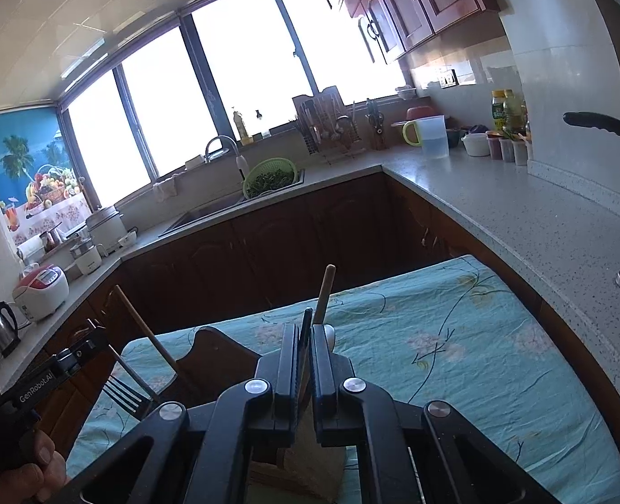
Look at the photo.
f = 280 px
What's the distance to the spot at (133, 188) from the camera position in meters?
Answer:
2.0
I'd like the distance from the camera to the spot at (251, 88). (in meters)
Answer:
1.8
closer one? the spot at (505, 103) / the spot at (287, 196)
Answer:
spot at (505, 103)
